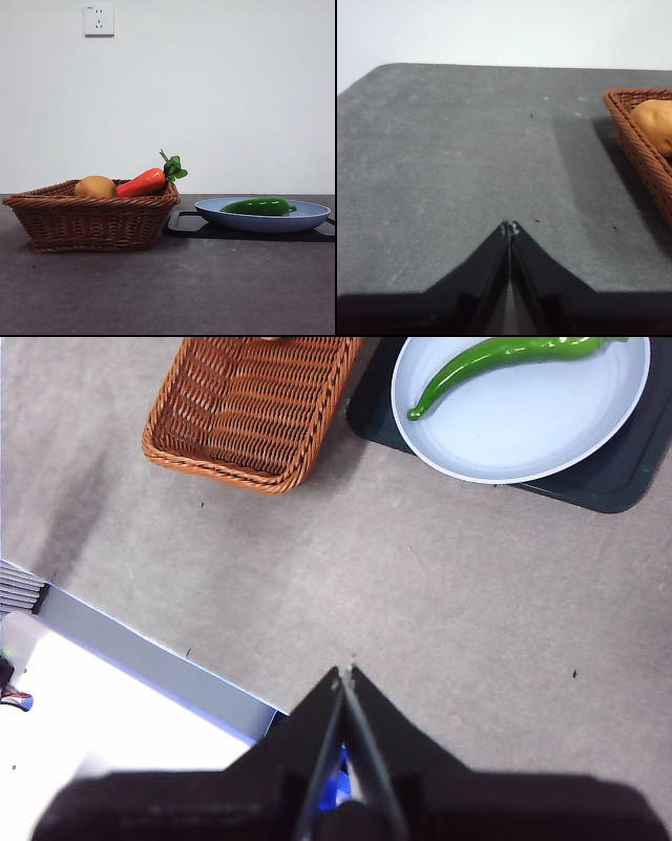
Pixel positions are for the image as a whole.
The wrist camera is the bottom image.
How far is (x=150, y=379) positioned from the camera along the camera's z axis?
1.903 ft

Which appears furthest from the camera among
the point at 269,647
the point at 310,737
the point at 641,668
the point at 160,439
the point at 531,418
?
the point at 160,439

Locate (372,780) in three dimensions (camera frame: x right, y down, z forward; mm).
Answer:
(5, 35, 87)

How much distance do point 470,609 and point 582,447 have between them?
0.15 metres

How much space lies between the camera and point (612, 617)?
1.154 ft

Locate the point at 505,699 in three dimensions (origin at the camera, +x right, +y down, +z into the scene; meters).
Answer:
(0.124, 0.086, 0.365)

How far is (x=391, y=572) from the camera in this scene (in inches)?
16.51

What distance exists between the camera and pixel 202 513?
0.51m

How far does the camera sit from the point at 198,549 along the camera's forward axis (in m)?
0.50

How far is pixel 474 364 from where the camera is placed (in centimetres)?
40.4

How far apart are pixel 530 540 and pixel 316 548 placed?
18.9cm

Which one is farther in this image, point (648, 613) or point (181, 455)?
point (181, 455)

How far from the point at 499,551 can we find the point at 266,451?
25.1cm

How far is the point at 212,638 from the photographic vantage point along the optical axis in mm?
470

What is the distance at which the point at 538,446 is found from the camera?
39.0 cm

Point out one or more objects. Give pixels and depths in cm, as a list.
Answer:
- pepper (504, 360): 40.1 cm

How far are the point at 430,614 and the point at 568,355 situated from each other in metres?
0.24

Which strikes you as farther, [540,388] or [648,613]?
[540,388]
